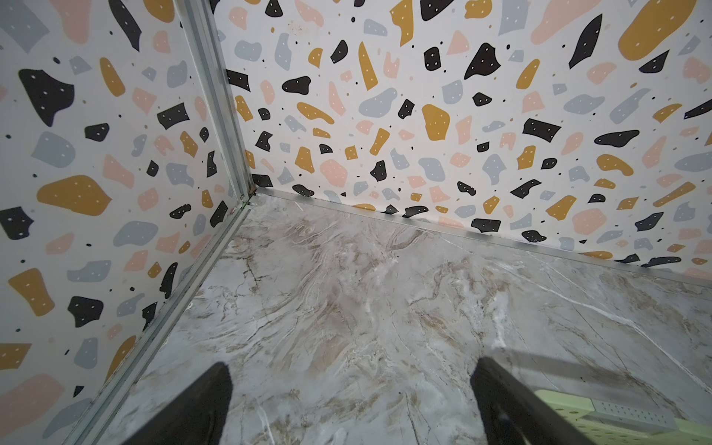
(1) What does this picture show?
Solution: It shows a mostly empty marble-patterned surface with terrazzo-patterned panels around it, two dark gripper fingers at the bottom and a pale green object partly in view at the lower right.
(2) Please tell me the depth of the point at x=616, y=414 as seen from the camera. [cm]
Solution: 24.8
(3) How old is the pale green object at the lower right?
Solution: The photo doesn't show how old it is, so I can't tell.
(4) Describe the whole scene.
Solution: A grey and brown marble-patterned surface is enclosed by white panels covered in mustard, black, pink and grey-blue terrazzo shapes. Metal-coloured strips run along the left edge of the surface and up the corner. Two dark, blurry gripper fingers reach in from the bottom, and part of a pale green object with a grey section shows at the lower right.
